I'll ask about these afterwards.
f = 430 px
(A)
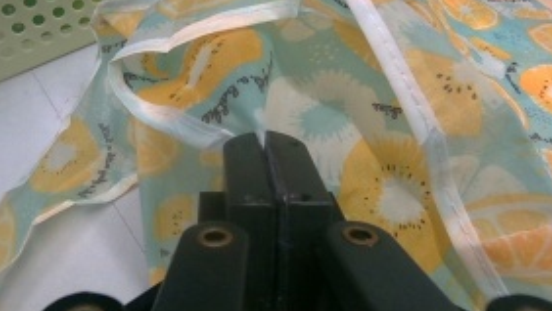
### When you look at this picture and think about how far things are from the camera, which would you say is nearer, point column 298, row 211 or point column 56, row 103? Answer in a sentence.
Checking point column 298, row 211 against point column 56, row 103, the one with less depth is point column 298, row 211.

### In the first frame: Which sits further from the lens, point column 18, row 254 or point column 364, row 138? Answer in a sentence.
Of point column 364, row 138 and point column 18, row 254, the one with the larger depth is point column 18, row 254.

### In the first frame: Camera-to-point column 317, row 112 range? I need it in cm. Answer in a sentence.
From where the picture was taken, point column 317, row 112 is about 15.8 centimetres away.

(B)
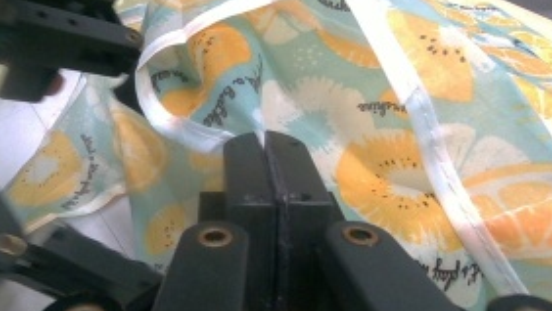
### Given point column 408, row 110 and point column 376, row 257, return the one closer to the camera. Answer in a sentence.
Comparing point column 408, row 110 and point column 376, row 257, the smaller distance from the camera belongs to point column 376, row 257.

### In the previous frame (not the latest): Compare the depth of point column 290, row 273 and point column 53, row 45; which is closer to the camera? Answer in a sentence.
Weighing point column 290, row 273 against point column 53, row 45 for camera distance, the nearer is point column 290, row 273.

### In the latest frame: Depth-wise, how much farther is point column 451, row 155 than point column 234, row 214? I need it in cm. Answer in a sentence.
Behind point column 234, row 214, at a greater camera distance, sits point column 451, row 155, by 6.0 centimetres.

